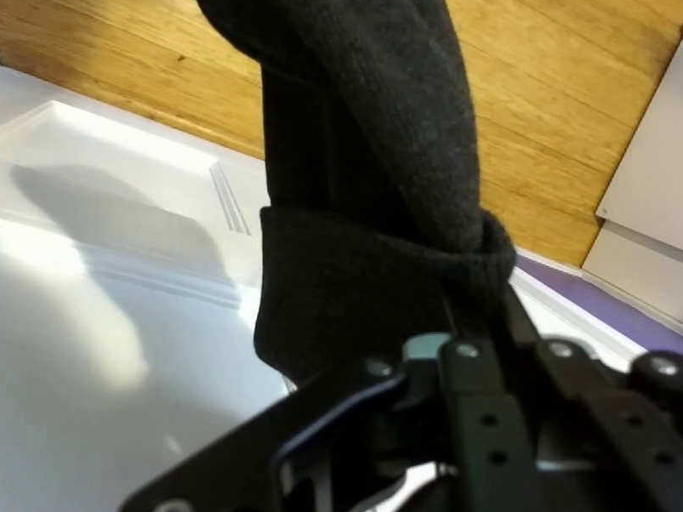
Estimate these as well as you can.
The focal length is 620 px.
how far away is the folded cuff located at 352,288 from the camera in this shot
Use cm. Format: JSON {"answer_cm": 18.8}
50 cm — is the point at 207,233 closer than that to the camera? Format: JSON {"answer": false}
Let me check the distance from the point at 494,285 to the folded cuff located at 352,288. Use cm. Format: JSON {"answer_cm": 4.7}
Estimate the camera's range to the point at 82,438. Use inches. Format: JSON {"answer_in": 11.2}
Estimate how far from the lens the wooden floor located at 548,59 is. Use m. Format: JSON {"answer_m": 1.529}
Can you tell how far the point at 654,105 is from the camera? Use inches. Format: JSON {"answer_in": 63.3}
